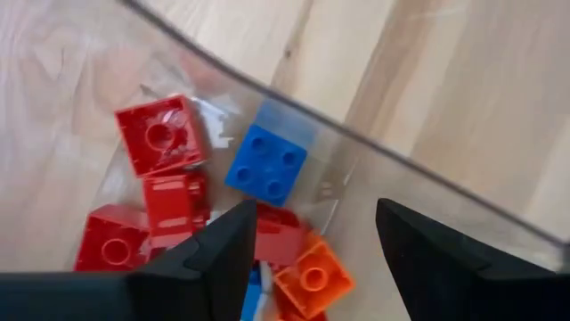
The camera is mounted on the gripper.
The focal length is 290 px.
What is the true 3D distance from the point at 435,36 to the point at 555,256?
Around 17.4 centimeters
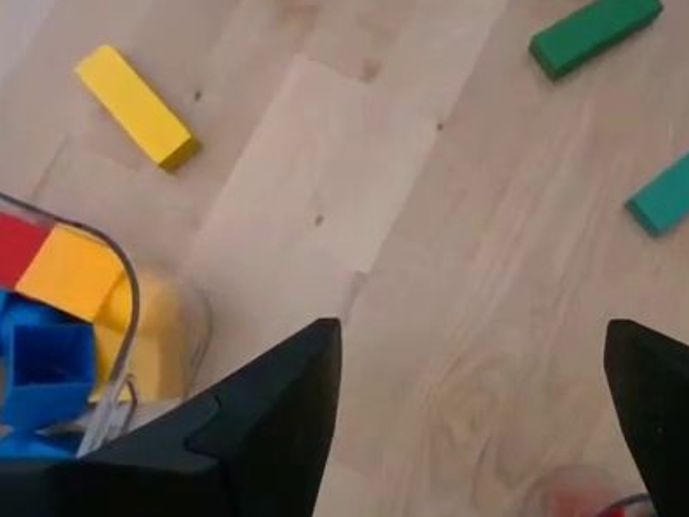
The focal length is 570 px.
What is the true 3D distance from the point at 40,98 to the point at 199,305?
Around 15.2 centimeters
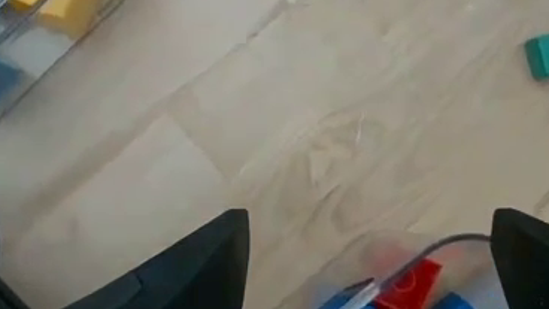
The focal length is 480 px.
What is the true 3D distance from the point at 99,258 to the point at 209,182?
Around 7.0 centimeters
